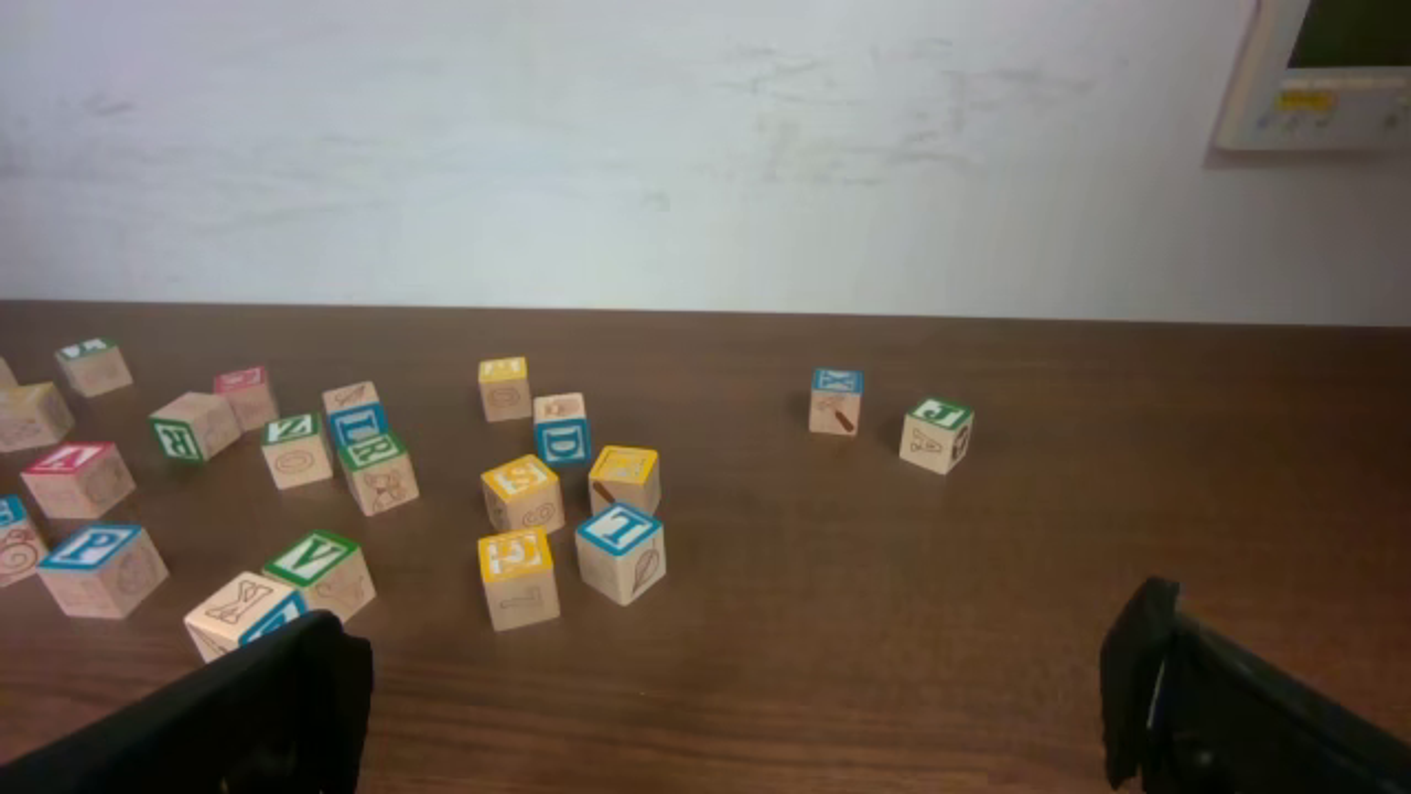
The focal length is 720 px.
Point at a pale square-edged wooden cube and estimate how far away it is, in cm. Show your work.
Position in the image: (320, 565)
Endpoints: (294, 546), (367, 603)
Size in the image = √((367 − 294)² + (603 − 546)²) = 93 px
Physical size ≈ 4.2 cm
Depth = focal length × physical size ÷ size in the image = 720 × 4.2 ÷ 93 = 32.5 cm
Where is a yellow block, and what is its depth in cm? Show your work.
Position in the image: (516, 550)
Endpoints: (481, 561), (548, 547)
Size in the image = √((548 − 481)² + (561 − 547)²) = 68 px
Physical size ≈ 3.0 cm
Depth = focal length × physical size ÷ size in the image = 720 × 3.0 ÷ 68 = 31.8 cm
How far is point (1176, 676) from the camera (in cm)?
7.9
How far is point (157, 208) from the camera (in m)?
0.62
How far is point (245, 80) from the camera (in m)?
0.56
